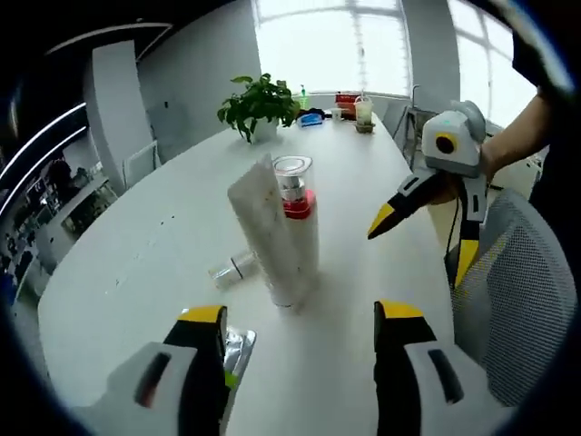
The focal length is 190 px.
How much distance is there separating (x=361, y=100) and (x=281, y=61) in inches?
67.41

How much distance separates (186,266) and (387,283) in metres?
0.330

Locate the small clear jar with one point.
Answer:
(231, 268)

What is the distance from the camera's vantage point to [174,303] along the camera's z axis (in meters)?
0.236

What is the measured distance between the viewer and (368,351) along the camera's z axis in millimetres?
168

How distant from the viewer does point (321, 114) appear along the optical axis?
3.766ft

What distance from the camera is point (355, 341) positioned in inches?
7.14

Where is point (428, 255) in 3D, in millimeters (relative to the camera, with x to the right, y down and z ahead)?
(223, 64, 256)

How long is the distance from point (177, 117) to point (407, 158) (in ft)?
11.116

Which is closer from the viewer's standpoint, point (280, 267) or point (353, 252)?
point (280, 267)

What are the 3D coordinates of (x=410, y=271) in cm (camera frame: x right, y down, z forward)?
(17.6, 8.2, 24.3)

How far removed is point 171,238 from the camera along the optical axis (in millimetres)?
365

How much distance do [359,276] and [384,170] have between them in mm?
371

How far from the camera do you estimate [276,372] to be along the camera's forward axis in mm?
161

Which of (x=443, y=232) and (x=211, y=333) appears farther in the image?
(x=443, y=232)

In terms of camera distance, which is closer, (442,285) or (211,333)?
(211,333)

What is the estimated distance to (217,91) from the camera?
6.786 feet

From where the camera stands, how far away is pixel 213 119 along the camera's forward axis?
235.0 centimetres

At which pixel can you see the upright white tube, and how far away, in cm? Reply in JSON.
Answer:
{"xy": [268, 236], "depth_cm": 13.3}
